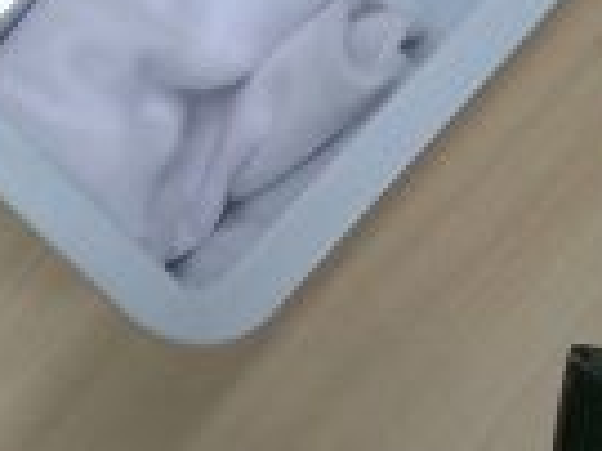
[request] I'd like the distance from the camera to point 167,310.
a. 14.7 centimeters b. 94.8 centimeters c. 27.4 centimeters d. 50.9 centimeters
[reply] a. 14.7 centimeters
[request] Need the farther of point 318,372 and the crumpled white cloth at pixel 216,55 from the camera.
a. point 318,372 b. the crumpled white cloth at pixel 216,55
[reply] a. point 318,372
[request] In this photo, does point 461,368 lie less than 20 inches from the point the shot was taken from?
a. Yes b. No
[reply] a. Yes
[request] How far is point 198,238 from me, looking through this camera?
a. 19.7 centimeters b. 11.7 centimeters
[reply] a. 19.7 centimeters
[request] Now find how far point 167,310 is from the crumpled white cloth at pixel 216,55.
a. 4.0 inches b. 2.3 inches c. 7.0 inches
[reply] b. 2.3 inches
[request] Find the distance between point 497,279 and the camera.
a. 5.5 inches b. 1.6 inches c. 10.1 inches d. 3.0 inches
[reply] c. 10.1 inches
